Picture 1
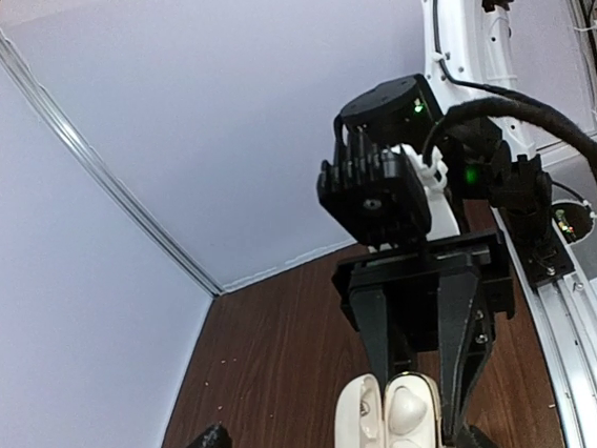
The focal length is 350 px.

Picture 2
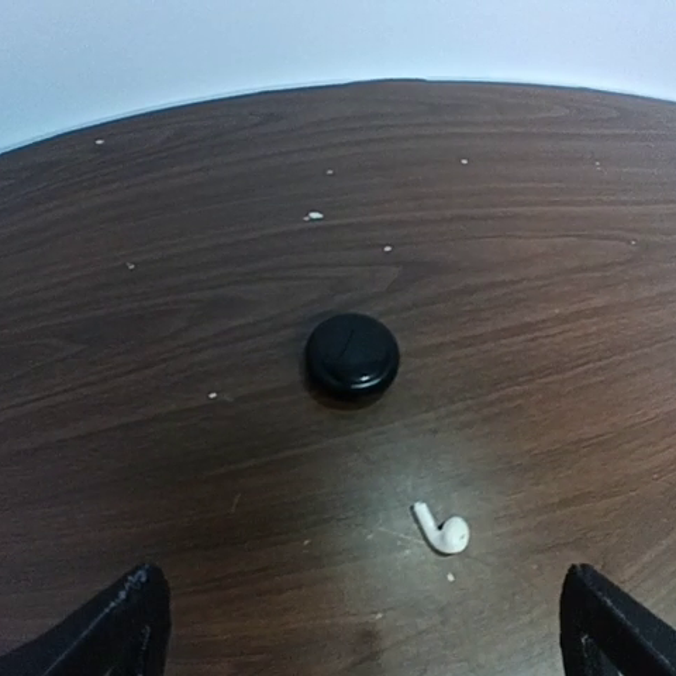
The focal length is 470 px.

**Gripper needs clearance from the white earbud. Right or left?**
left

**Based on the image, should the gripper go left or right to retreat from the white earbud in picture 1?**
left

